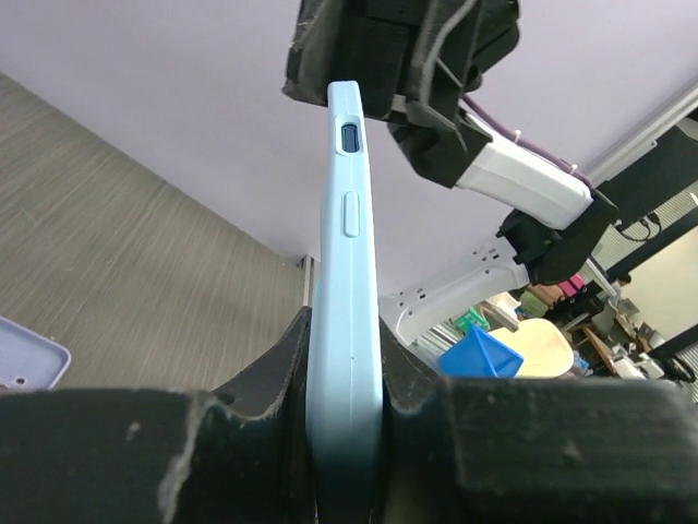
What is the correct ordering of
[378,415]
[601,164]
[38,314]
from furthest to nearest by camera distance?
[601,164] → [38,314] → [378,415]

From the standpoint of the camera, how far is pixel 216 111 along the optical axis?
69.4cm

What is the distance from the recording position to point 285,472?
5.9 cm

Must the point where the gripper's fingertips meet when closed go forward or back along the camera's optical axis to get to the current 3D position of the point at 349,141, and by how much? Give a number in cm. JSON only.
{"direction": "back", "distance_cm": 2.2}

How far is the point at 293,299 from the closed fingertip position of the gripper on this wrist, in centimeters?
60.6

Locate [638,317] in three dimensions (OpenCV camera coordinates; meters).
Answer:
(3.572, 0.653, 5.245)

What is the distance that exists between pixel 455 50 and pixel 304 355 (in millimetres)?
203

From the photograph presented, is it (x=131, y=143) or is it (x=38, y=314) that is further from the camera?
(x=131, y=143)

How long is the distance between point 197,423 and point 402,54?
0.797 feet

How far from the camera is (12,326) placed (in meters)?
0.384

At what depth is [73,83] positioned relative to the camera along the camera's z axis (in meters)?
0.656

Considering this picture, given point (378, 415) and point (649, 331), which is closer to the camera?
point (378, 415)

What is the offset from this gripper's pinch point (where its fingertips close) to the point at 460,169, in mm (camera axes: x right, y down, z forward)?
(99, -99, 218)

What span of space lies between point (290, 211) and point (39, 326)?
0.466 m

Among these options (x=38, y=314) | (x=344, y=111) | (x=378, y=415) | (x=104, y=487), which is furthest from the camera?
(x=38, y=314)

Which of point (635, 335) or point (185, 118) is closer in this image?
point (185, 118)

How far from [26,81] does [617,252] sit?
16.414ft

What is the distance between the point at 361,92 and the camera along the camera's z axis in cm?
23.9

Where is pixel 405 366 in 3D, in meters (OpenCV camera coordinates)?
(0.012, 0.022, 0.092)

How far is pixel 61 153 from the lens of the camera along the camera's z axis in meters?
0.589

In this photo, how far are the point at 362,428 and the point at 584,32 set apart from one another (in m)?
0.782

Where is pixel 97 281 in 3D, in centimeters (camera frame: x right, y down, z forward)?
(-29.2, 1.9, 49.1)

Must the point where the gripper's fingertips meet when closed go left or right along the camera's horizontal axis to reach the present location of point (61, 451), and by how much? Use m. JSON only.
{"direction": "left", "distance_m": 0.018}

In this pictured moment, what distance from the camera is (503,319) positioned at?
149.6 cm

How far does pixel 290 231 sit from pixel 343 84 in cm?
68.1

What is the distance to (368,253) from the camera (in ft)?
0.313

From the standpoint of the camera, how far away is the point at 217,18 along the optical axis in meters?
0.622
